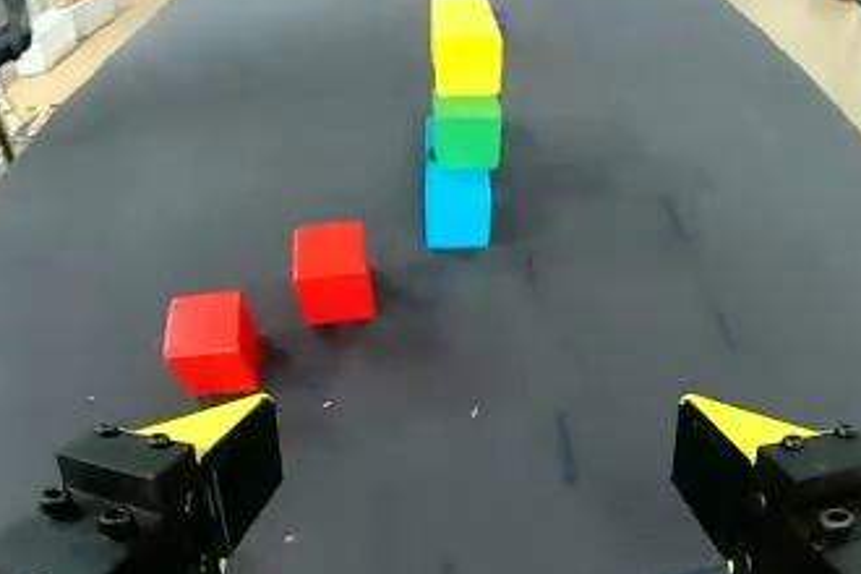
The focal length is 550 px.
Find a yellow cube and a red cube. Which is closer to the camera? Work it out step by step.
Yellow cube: at (465, 35), depth ≈ 24.2 cm
Red cube: at (332, 267), depth ≈ 21.1 cm
Depths: 21.1 < 24.2
Answer: red cube
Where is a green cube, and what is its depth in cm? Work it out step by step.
Location: (465, 123)
Opposite edges: (468, 97), (468, 168)
Apparent size = 168 - 97 = 71 px
Actual size ≈ 3.2 cm
Distance = focal length * actual size / apparent size = 550 * 3.2 / 71 = 24.8 cm
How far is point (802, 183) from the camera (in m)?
0.320
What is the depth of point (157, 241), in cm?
25.6
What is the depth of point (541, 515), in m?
0.167
